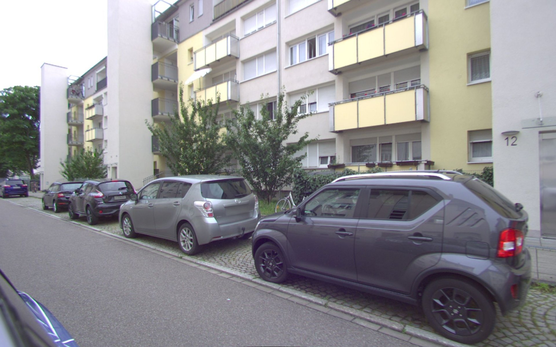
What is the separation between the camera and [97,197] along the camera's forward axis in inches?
390

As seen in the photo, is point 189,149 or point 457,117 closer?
point 457,117

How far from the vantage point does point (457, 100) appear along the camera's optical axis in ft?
34.8

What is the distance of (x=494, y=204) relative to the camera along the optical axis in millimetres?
2671

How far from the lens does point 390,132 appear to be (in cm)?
1279

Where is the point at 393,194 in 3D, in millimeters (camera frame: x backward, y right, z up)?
(-3884, 1609, -284)

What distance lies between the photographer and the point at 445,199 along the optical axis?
2876 mm

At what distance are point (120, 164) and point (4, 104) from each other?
126ft

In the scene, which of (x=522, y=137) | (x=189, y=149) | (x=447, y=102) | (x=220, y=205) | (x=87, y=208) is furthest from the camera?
(x=189, y=149)

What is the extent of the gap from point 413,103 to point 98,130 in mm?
34908

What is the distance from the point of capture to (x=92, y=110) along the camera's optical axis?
3472 centimetres

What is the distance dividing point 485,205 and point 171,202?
18.0 ft

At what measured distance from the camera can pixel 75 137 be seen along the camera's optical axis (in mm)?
41589

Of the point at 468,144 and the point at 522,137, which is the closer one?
the point at 522,137

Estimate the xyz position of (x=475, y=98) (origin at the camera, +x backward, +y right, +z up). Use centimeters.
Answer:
(-1023, 715, 255)

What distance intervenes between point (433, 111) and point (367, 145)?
3.34m

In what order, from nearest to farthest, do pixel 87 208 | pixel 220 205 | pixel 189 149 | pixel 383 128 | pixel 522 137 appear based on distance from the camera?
pixel 220 205 → pixel 522 137 → pixel 87 208 → pixel 383 128 → pixel 189 149

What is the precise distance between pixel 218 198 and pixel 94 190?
6.86 meters

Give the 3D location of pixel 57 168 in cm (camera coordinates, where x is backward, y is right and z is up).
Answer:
(-3809, -2847, 54)

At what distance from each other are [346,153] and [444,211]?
1121 centimetres

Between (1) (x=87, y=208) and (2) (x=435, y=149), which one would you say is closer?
(1) (x=87, y=208)

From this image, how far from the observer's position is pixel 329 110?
46.2 ft

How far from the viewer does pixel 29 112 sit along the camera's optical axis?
150 ft
